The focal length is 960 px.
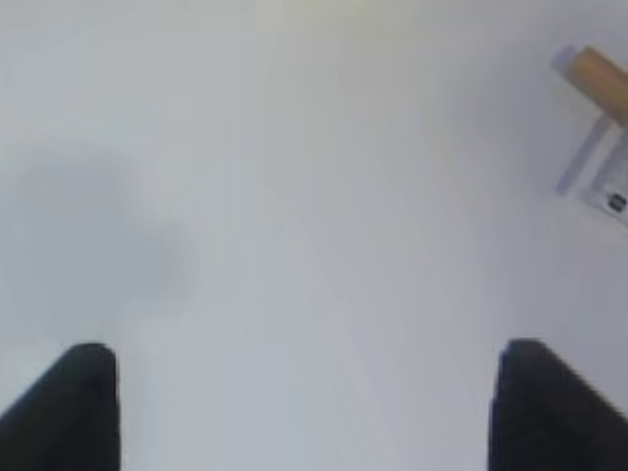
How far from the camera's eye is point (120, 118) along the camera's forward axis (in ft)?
1.068

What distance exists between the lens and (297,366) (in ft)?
1.051

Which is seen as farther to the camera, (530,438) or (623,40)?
(623,40)

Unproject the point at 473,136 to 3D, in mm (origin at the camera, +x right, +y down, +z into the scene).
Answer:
(55, -34, 334)

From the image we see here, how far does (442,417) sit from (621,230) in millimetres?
88

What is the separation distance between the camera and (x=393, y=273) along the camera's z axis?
326 millimetres

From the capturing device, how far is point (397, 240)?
328 millimetres

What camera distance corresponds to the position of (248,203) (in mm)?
325

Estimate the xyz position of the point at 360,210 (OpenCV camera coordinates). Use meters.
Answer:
(0.016, -0.008, 0.328)

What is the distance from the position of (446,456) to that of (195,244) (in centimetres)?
10.7

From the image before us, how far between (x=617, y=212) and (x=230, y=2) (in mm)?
149

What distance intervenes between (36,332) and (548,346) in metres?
0.168

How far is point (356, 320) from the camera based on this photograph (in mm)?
324

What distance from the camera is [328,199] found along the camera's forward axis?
1.075ft

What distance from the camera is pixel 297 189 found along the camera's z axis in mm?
327

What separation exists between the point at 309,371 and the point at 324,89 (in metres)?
0.096

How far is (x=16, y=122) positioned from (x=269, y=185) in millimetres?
88

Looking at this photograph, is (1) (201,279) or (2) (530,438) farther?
(1) (201,279)

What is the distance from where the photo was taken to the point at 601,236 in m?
0.334

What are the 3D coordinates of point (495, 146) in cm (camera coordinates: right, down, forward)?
(6.3, -3.1, 33.4)

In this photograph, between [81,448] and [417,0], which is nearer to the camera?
[81,448]
